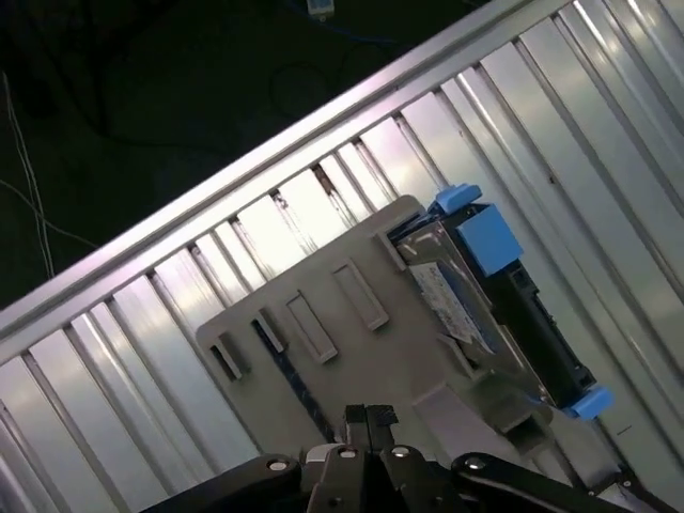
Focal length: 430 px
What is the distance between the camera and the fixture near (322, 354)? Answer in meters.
0.325 m or so.
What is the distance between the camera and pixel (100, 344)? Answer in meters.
0.340 m or so.
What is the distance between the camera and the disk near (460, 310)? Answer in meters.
0.239 m or so.
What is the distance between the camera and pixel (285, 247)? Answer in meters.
0.345 m or so.
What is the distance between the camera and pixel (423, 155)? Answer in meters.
0.351 m or so.
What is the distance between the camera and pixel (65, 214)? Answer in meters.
1.184 m or so.
